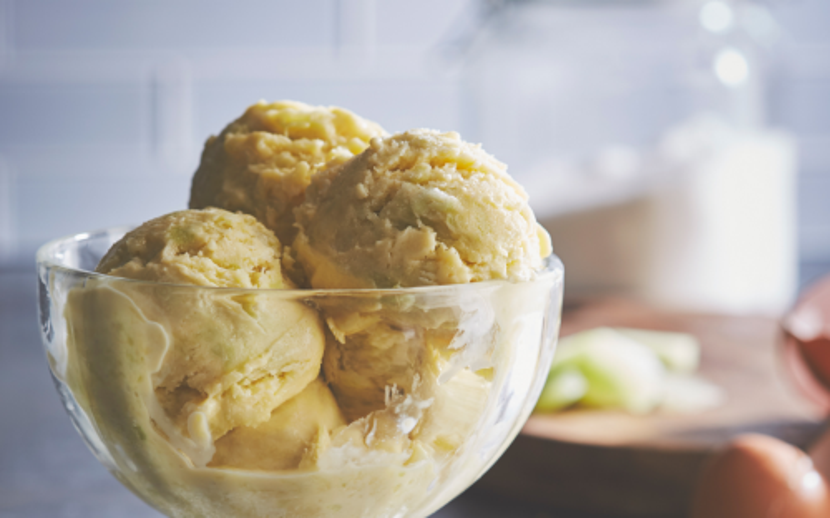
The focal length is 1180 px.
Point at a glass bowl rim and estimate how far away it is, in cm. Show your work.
Location: (45, 259)
Opposite edges: (40, 264), (558, 279)
Apparent size = √((558 - 40)² + (279 - 264)²) = 518 px
Actual size ≈ 11.2 cm
Distance = focal length · actual size / apparent size = 1180 · 11.2 / 518 = 25.5 cm
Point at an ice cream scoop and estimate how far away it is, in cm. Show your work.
Location: (407, 246)
Opposite edges: (337, 395), (463, 143)
Apparent size = √((463 - 337)² + (395 - 143)²) = 282 px
Actual size ≈ 5.8 cm
Distance = focal length · actual size / apparent size = 1180 · 5.8 / 282 = 24.3 cm
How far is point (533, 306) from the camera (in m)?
0.239
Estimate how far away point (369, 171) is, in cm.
25.0
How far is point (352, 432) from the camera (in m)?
0.232
